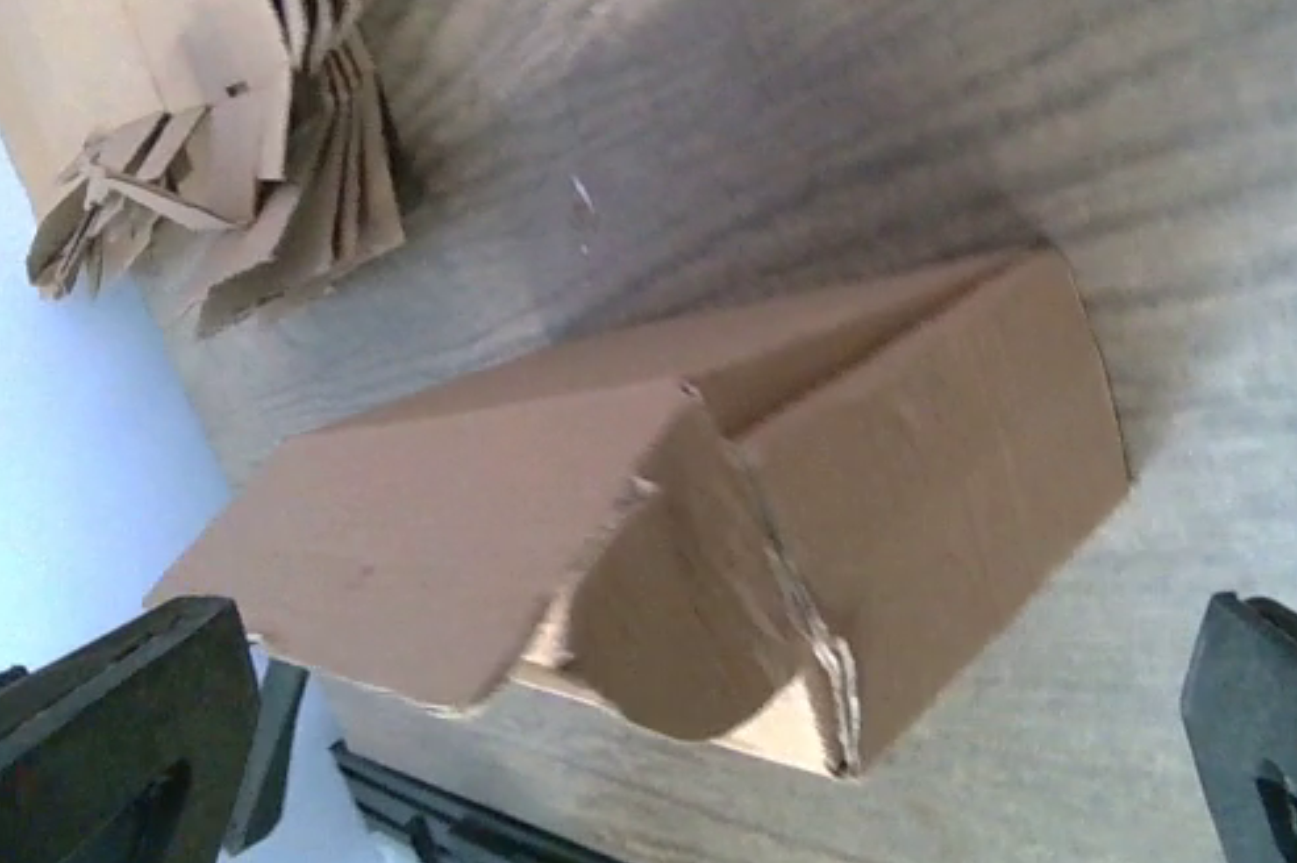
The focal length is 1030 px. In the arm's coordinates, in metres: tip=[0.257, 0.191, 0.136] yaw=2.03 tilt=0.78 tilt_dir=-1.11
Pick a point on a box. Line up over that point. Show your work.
Box: pixel (743, 530)
Spot straight below the gripper: (1231, 274)
Error right in the image: about -0.024 m
Error up in the image: about -0.014 m
Image right, in the arm's axes = (cos(yaw), sin(yaw)) = (cos(2.03), sin(2.03)) = (-0.443, 0.896)
Image up, in the arm's axes = (-sin(yaw), cos(yaw)) = (-0.896, -0.443)
Move = error right * image right + error up * image up = -0.024 * (-0.443, 0.896) + (-0.014) * (-0.896, -0.443) = (0.023, -0.015) m
New position = tip + move = (0.257, 0.191) + (0.023, -0.015) = (0.280, 0.176) m
Length of the move = sqrt(0.023^2 + (-0.015)^2) = 0.027 m
Already lined up (within 0.02 m)? 0.027 >= 0.02, so no
